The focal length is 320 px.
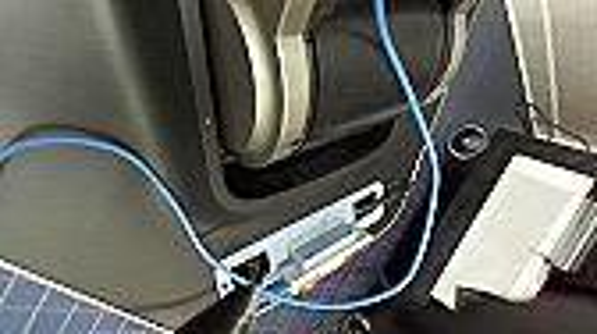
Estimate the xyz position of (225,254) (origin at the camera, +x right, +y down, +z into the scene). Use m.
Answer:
(-0.058, 0.066, 0.269)

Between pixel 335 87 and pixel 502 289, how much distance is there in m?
0.970

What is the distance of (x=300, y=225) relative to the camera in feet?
1.016

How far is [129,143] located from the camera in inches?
7.96

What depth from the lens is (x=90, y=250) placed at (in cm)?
20.3

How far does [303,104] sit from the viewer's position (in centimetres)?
16.3

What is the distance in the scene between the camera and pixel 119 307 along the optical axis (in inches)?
8.84

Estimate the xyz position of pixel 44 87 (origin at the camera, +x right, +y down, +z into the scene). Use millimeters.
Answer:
(-133, -48, 168)

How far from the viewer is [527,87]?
1.430 meters

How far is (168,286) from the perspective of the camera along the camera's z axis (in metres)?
0.245

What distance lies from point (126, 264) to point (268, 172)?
0.129 meters

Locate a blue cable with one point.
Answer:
(424, 133)

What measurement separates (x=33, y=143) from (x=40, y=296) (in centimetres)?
46.6

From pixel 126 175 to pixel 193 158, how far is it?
0.044m

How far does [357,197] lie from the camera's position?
1.147 ft

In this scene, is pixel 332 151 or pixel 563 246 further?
pixel 563 246

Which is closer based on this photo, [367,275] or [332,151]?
[332,151]

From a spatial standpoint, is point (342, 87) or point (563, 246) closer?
point (342, 87)
